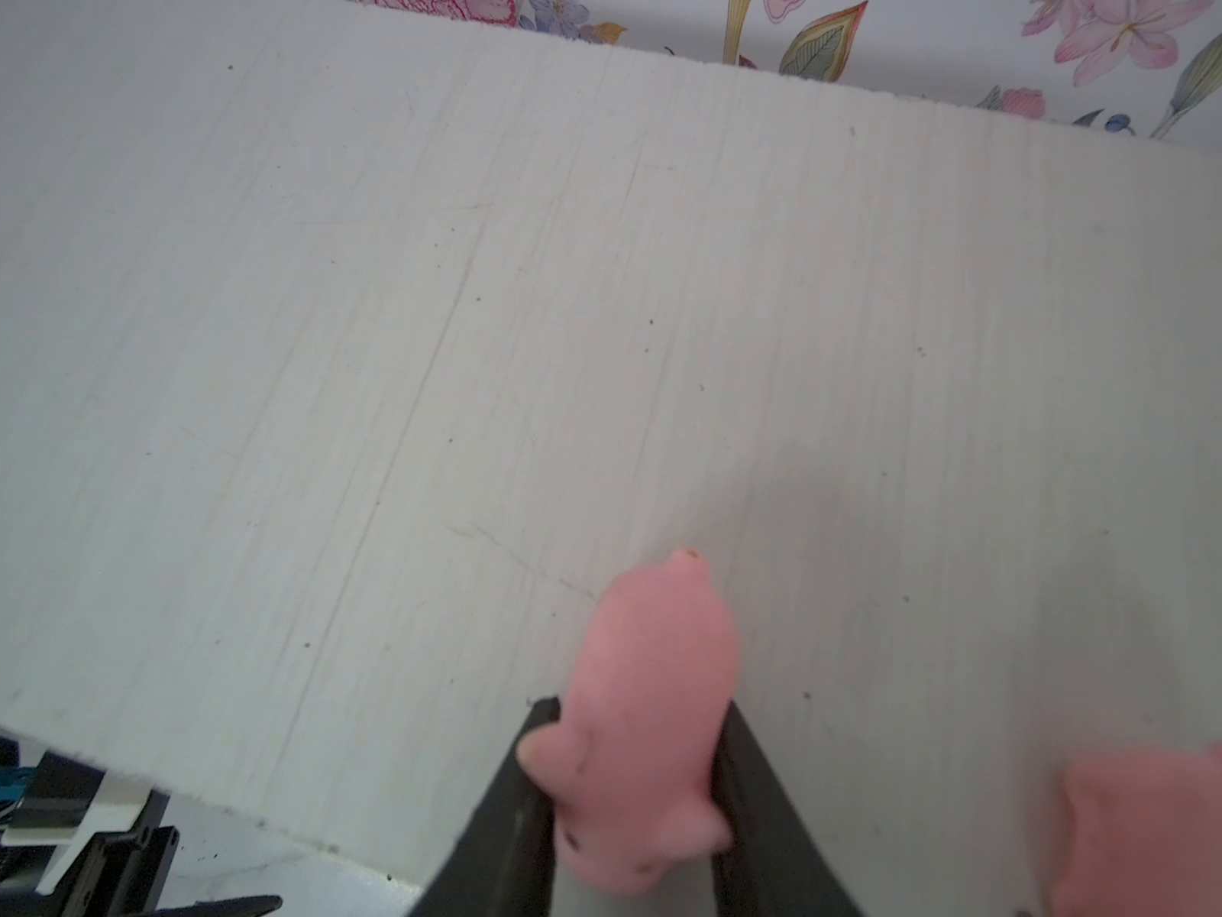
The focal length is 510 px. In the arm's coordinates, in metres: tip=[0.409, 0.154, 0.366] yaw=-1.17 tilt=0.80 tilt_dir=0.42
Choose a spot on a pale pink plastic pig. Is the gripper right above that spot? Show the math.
Pale pink plastic pig: at (1191, 838)
Going straight down, the gripper lands at: (624, 720)
Offset right in the picture: about 0.081 m
Offset up in the picture: about -0.011 m
Picture right, in the arm's axes = (cos(yaw), sin(yaw)) = (cos(-1.17), sin(-1.17)) = (0.390, -0.921)
Picture up, in the arm's axes = (-sin(yaw), cos(yaw)) = (0.921, 0.390)
Move = offset right * picture right + offset up * picture up = 0.081 * (0.390, -0.921) + (-0.011) * (0.921, 0.390) = (0.021, -0.079) m
Goal = tip + move = (0.409, 0.154) + (0.021, -0.079) = (0.430, 0.075) m
Length of the move = sqrt(0.021^2 + (-0.079)^2) = 0.082 m
Lined up (within 0.02 m)? 0.082 >= 0.02, so no
